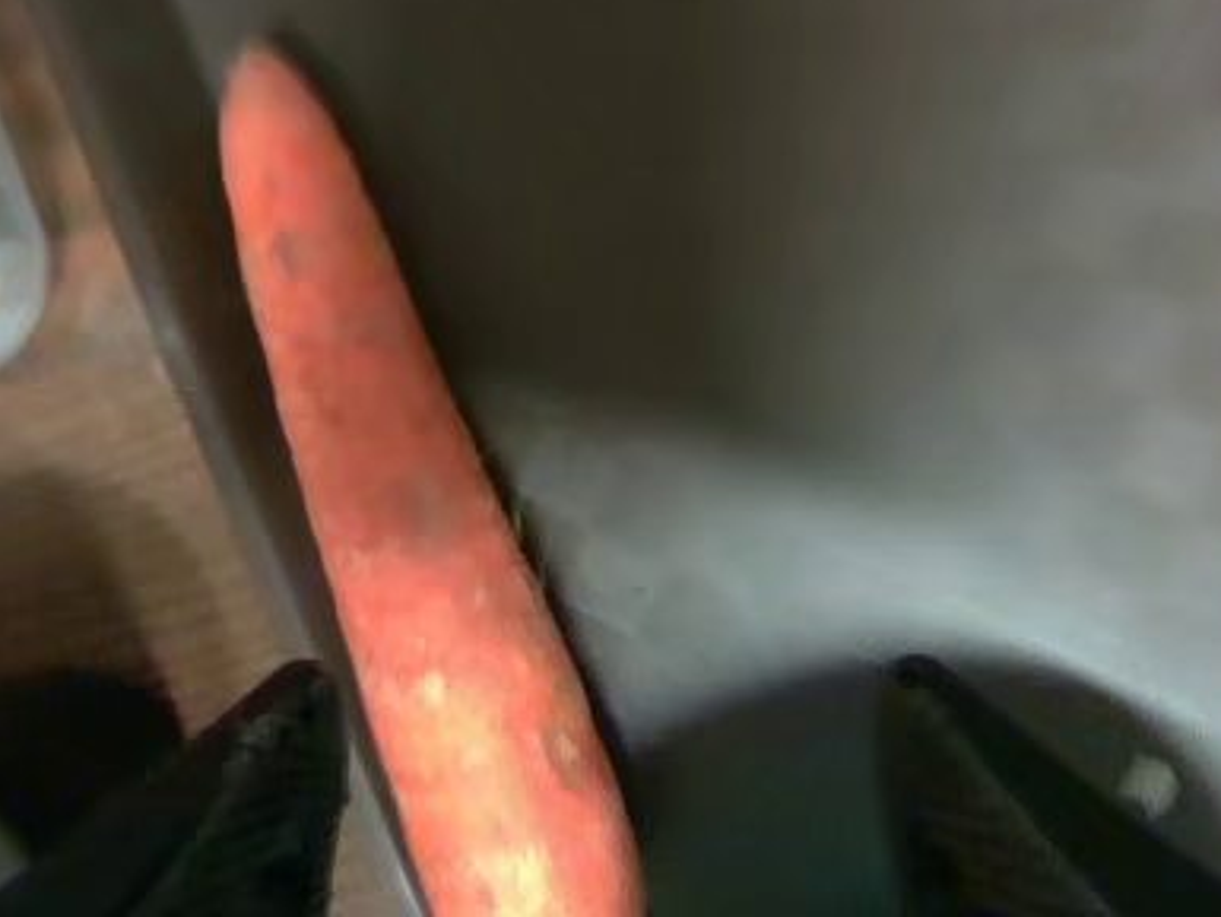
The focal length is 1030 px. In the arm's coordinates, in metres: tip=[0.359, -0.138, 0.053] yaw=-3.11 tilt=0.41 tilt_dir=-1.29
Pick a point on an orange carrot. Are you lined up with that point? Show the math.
Orange carrot: pixel (464, 667)
Spot straight below the gripper: (644, 555)
Error right in the image: about -0.021 m
Error up in the image: about -0.009 m
Image right, in the arm's axes = (cos(yaw), sin(yaw)) = (cos(-3.11), sin(-3.11)) = (-1.000, -0.032)
Image up, in the arm's axes = (-sin(yaw), cos(yaw)) = (0.032, -1.000)
Move = error right * image right + error up * image up = -0.021 * (-1.000, -0.032) + (-0.009) * (0.032, -1.000) = (0.021, 0.010) m
Goal = tip + move = (0.359, -0.138) + (0.021, 0.010) = (0.380, -0.128) m
Length of the move = sqrt(0.021^2 + 0.010^2) = 0.023 m
Lined up (within 0.02 m)? 0.023 >= 0.02, so no
